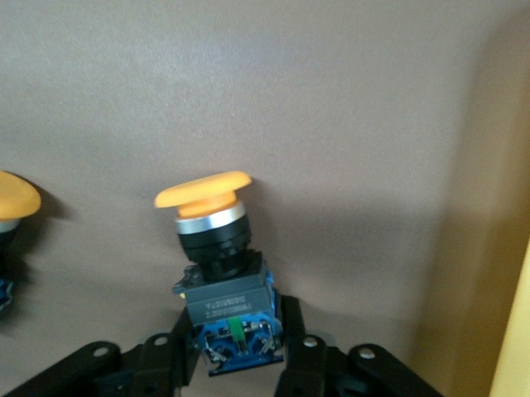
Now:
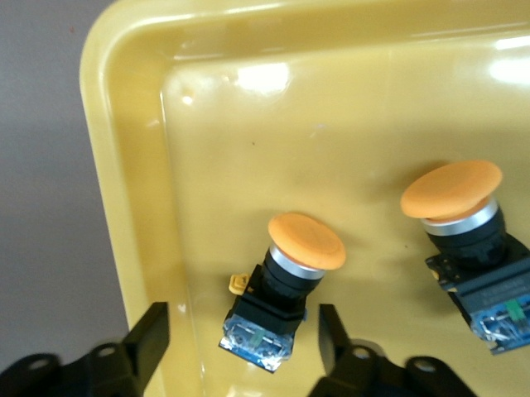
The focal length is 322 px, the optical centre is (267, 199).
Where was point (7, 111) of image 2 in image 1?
[346, 56]
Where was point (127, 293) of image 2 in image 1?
[518, 317]
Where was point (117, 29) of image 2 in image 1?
out of view
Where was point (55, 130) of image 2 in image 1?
[406, 94]
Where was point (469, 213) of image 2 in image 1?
moved
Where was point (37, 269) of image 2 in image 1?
[291, 271]
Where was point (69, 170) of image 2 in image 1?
[402, 148]
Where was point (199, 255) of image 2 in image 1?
out of view
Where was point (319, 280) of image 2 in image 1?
moved
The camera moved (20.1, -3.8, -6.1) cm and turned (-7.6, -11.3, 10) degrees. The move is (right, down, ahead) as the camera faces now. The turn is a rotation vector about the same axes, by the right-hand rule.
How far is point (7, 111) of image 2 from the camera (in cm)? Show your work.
Match in image 1: (346, 56)
Lens distortion: small
With the camera's turn undone = (346, 56) rotated by (7.6, 11.3, -10) degrees = (392, -30)
Parallax in x = 392 - 7 = 385 px
Pixels from centre = 392 - 267 = 125 px
Depth = (focal length * move right - pixels from centre * move ahead) / parallax = (322 * 20.1 - 125 * (-6.1)) / 385 = (6472.2 - (-762.5)) / 385 = 7234.7 / 385 = 18.8 cm
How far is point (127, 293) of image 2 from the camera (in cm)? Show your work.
Match in image 1: (518, 317)
Lens distortion: small
With the camera's turn undone = (518, 317) rotated by (7.6, 11.3, -10) degrees = (646, 231)
Parallax in x = 646 - 127 = 519 px
Pixels from centre = 646 - 267 = 379 px
Depth = (focal length * move right - pixels from centre * move ahead) / parallax = (322 * 20.1 - 379 * (-6.1)) / 519 = (6472.2 - (-2311.9)) / 519 = 8784.1 / 519 = 16.9 cm
